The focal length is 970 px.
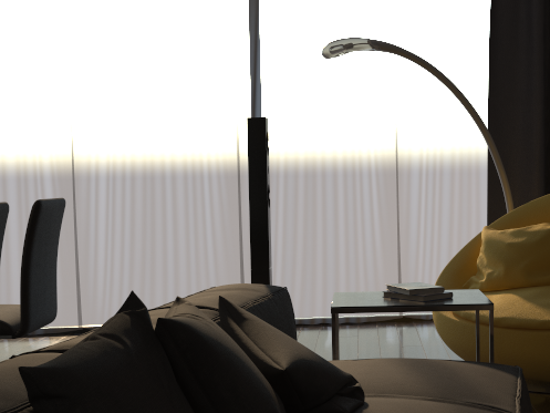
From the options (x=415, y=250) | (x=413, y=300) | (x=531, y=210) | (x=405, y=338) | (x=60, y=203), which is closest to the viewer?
(x=413, y=300)

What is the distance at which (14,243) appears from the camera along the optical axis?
677cm

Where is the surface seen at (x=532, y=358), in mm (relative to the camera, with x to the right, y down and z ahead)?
(1175, 694, 4333)

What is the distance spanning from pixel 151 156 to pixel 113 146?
25 centimetres

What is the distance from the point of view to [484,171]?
6.78 meters

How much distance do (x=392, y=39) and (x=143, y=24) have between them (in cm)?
169

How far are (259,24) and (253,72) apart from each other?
32 cm

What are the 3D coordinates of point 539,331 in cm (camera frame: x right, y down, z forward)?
(120, 57, 431)

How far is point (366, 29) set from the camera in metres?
6.72

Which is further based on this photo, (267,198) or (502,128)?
(502,128)

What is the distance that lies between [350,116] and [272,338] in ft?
14.5

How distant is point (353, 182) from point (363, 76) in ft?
2.39

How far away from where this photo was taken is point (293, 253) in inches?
266

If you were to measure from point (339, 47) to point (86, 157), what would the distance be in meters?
2.39

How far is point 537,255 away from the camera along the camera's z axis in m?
4.86

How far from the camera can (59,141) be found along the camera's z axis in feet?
22.1

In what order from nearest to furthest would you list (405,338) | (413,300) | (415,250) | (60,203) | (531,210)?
(413,300), (60,203), (531,210), (405,338), (415,250)

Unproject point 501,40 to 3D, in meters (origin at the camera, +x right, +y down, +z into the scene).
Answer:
(1.52, -1.12, 6.42)

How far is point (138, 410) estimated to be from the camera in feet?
5.81

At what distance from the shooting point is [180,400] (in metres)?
1.90

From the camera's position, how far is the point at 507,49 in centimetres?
643

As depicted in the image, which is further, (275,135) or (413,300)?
(275,135)
